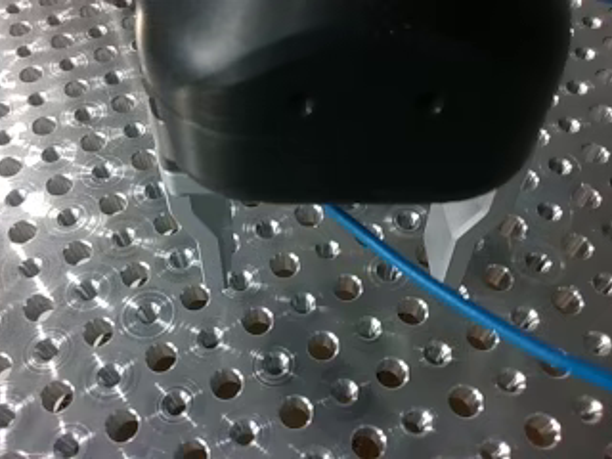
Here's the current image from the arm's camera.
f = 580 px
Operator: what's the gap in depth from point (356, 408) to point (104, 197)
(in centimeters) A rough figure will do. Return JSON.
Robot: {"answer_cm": 4}
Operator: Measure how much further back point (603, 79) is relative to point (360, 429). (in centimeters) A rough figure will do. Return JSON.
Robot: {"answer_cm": 7}
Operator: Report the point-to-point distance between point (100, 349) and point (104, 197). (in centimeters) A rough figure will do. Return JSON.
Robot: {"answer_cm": 5}
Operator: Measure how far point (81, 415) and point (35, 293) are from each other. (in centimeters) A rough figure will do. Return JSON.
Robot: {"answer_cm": 4}
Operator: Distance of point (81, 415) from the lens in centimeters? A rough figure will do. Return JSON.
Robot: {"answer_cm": 15}
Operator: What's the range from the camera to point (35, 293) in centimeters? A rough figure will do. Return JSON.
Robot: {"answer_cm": 17}
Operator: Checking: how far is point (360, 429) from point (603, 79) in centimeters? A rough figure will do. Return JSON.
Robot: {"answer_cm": 16}
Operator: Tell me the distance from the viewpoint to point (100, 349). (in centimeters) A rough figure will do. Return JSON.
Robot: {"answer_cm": 16}
